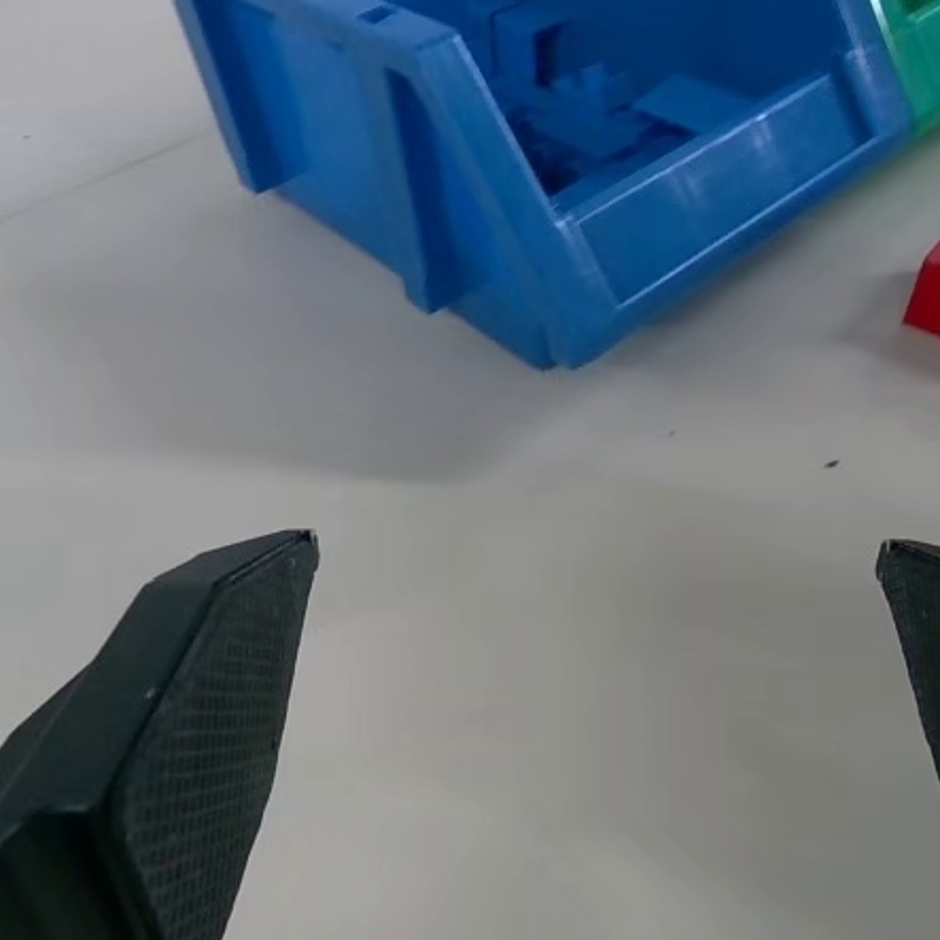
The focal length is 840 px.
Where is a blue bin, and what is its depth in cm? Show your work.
Location: (563, 160)
Endpoints: (247, 183), (843, 183)
Span in pixels = 843 − 247 = 596 px
Real span ≈ 17.3 cm
Distance from the camera = focal length × real span / span in pixels = 840 × 17.3 / 596 = 24.4 cm
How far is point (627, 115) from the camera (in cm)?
24.1
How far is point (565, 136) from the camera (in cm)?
25.1
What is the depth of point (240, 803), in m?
0.076
